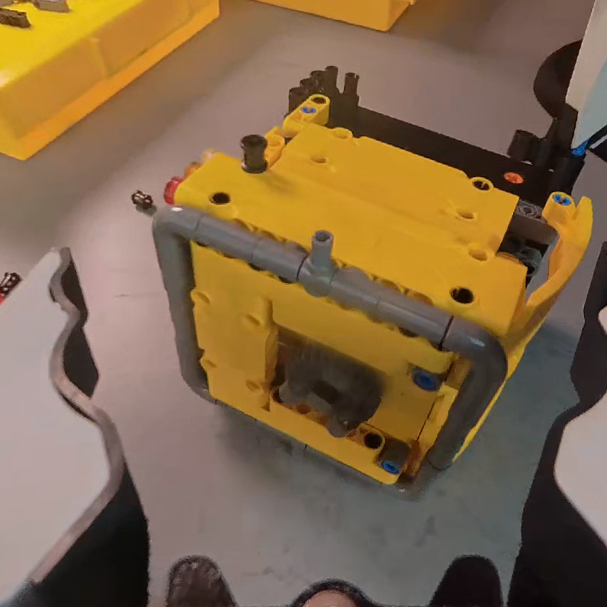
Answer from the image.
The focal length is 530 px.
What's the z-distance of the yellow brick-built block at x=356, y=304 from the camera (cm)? Somewhere near 12.2 cm.
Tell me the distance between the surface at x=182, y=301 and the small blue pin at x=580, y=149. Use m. I'd say 0.129 m.
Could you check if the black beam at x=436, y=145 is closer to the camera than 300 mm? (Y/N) Y
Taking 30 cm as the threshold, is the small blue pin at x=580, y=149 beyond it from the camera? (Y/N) N
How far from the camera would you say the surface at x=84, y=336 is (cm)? Roughly 10.3 cm.
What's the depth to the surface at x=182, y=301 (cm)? I'd estimate 15.5 cm.
